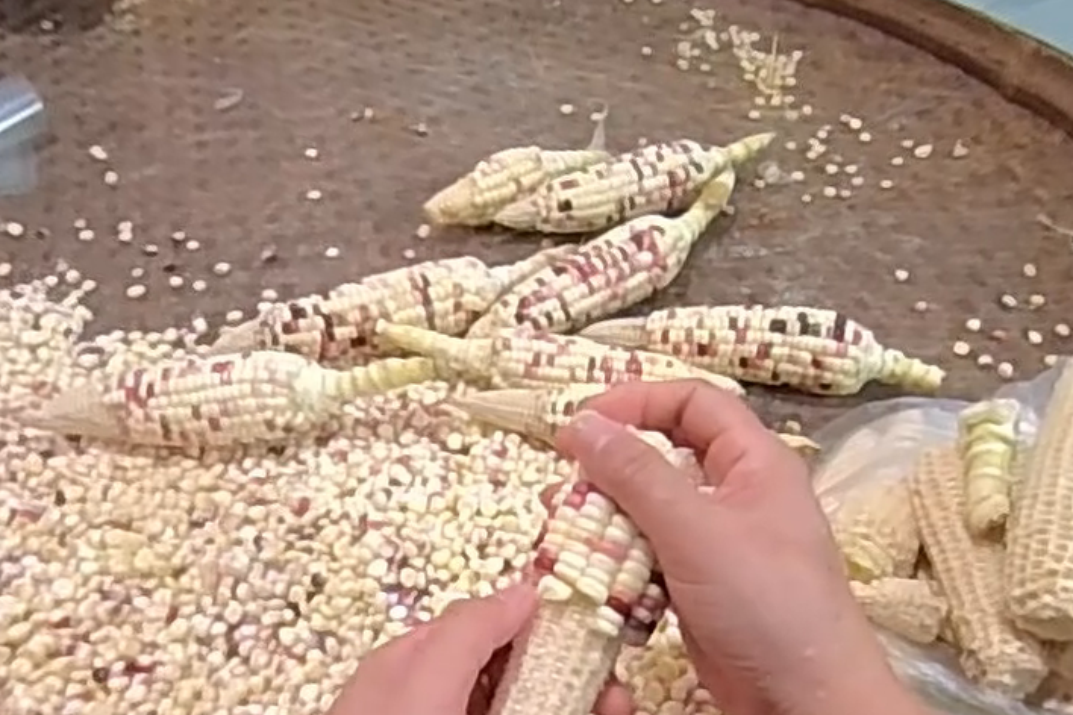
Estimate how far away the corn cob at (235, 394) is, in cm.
56.2
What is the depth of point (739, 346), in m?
0.601
